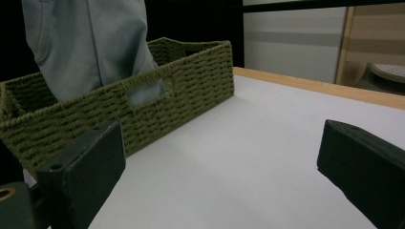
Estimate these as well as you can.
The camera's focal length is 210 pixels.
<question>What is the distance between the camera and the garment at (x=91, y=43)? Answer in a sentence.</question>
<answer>The camera is separated from the garment at (x=91, y=43) by 11.8 inches.</answer>
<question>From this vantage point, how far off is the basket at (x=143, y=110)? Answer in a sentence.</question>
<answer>The range from the camera to the basket at (x=143, y=110) is 13.1 inches.</answer>
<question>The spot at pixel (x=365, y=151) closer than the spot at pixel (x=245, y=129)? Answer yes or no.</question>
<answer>yes</answer>
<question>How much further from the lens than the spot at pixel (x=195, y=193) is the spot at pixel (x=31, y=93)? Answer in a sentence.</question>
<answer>In this image, the spot at pixel (x=31, y=93) is behind the spot at pixel (x=195, y=193) by roughly 7.1 inches.</answer>
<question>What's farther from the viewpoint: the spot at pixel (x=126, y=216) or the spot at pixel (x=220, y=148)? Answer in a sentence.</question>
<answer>Seen from the camera, of the spot at pixel (x=126, y=216) and the spot at pixel (x=220, y=148) the further one is the spot at pixel (x=220, y=148).</answer>
